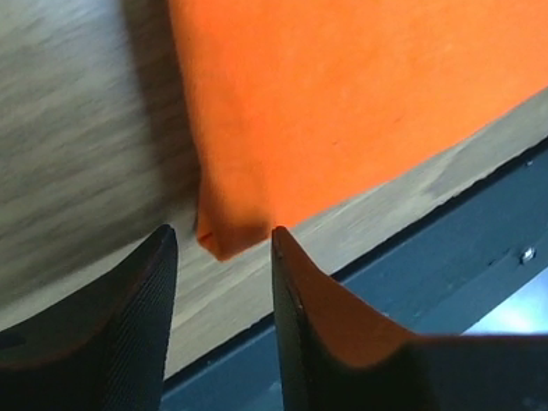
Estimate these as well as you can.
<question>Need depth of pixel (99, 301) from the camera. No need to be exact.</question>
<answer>Roughly 0.09 meters</answer>
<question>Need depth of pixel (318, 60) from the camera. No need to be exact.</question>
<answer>Roughly 0.14 meters</answer>
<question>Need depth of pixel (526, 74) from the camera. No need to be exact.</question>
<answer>Roughly 0.20 meters</answer>
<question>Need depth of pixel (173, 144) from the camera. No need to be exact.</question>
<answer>Roughly 0.14 meters</answer>
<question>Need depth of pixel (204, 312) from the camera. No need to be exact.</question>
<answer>Roughly 0.19 meters</answer>
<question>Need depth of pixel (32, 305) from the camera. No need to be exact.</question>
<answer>Roughly 0.14 meters</answer>
